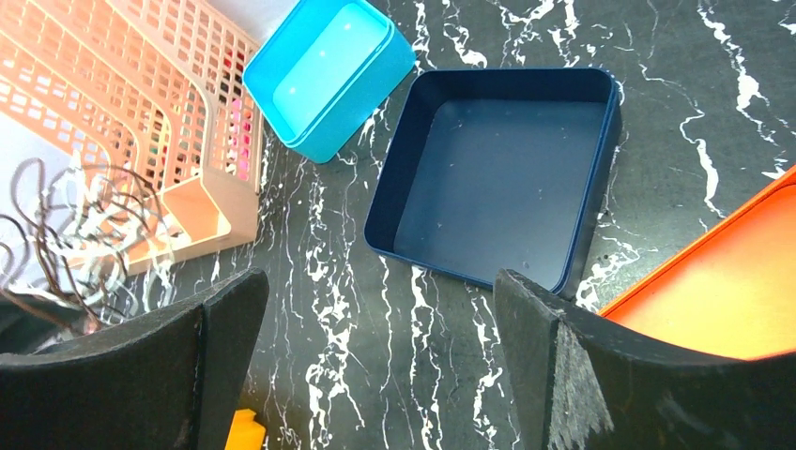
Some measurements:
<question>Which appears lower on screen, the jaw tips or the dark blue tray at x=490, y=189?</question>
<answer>the jaw tips</answer>
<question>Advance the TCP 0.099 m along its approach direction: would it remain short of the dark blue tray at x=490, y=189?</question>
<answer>yes</answer>
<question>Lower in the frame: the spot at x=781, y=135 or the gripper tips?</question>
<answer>the gripper tips</answer>
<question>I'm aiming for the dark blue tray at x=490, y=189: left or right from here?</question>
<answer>right</answer>
